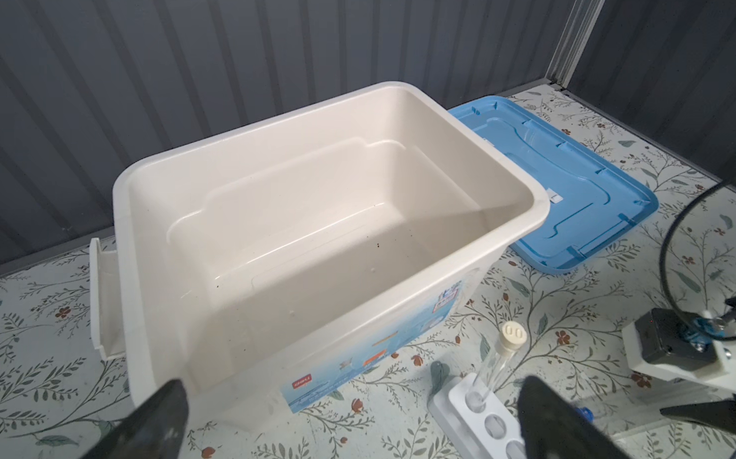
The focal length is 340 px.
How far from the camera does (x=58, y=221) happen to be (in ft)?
1.502

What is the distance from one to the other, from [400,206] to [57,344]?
44.1 centimetres

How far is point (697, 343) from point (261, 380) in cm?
28.2

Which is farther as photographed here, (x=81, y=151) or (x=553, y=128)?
(x=553, y=128)

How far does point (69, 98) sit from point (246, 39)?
0.218 m

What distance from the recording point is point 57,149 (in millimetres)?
398

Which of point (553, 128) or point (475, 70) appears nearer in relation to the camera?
point (553, 128)

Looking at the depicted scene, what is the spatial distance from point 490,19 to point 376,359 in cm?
58.3

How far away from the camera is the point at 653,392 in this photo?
36.6 cm

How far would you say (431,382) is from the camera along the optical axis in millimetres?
365

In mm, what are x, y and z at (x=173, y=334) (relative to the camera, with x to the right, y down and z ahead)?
(-145, 72, 247)

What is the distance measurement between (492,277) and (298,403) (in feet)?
0.893

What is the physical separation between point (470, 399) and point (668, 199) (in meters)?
0.463

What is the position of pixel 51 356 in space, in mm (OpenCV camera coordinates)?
(-351, 131, 363)

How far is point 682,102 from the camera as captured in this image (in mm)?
620

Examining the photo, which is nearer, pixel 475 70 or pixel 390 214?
pixel 390 214

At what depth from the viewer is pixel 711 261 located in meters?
0.463

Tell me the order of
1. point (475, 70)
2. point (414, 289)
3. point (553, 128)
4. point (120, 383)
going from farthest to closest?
point (475, 70) > point (553, 128) > point (120, 383) > point (414, 289)

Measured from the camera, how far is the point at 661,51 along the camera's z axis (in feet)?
2.017

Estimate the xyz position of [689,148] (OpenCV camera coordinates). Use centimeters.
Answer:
(58.7, -14.1, 63.9)

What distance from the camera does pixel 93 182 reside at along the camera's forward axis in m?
0.445

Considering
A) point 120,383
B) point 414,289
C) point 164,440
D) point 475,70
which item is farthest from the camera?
point 475,70

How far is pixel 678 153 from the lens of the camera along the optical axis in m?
0.655
